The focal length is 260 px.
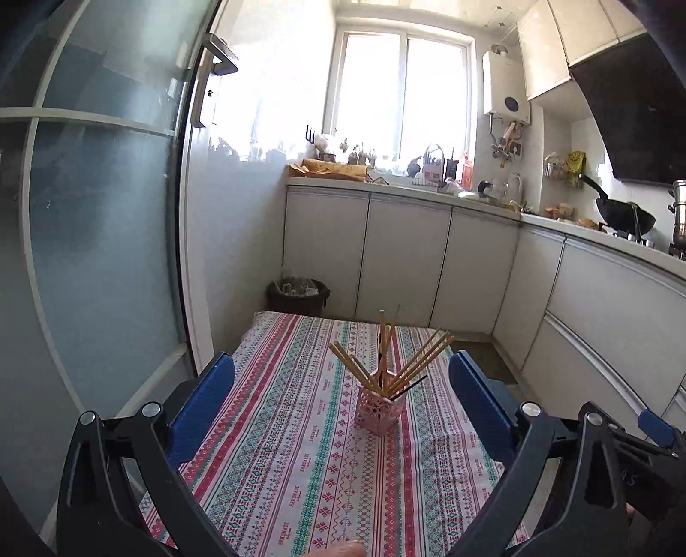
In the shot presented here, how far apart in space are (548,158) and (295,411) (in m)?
1.80

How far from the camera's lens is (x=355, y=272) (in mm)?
1287

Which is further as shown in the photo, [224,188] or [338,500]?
[224,188]

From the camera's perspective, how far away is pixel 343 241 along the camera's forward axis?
1247 millimetres

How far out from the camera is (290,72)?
86.8cm

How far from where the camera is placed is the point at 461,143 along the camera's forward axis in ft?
5.23

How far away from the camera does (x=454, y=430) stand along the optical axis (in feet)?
1.42

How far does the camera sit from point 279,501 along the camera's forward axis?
0.905 ft

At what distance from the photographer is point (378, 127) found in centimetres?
165.2

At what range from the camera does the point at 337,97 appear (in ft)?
5.23

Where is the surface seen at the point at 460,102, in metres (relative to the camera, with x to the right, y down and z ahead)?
(0.877, -1.326, 1.499)

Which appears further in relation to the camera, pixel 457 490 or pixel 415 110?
pixel 415 110

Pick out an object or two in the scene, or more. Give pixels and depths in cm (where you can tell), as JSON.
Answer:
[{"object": "pink lattice holder", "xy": [378, 410], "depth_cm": 41.8}, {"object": "patterned tablecloth", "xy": [275, 463], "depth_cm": 34.5}, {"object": "dark waste bin", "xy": [299, 301], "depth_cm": 106.9}, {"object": "glass door", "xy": [99, 257]}]

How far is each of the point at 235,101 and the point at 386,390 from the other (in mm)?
799

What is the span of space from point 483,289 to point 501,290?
0.12 m

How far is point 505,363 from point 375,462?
1138 millimetres

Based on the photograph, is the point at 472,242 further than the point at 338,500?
Yes

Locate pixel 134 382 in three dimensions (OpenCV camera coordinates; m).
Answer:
(-0.304, 0.149, 0.275)
